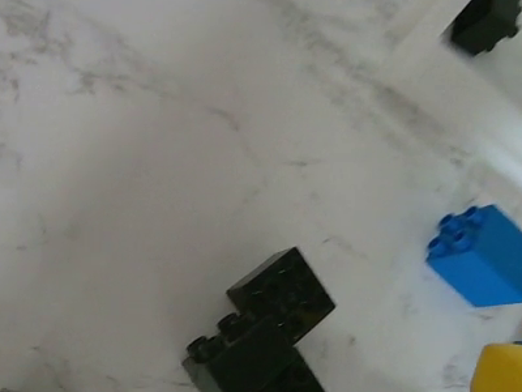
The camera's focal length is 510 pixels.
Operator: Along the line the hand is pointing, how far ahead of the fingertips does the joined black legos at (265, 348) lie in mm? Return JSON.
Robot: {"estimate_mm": 70}
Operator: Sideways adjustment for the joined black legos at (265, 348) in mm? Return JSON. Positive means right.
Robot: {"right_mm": 13}
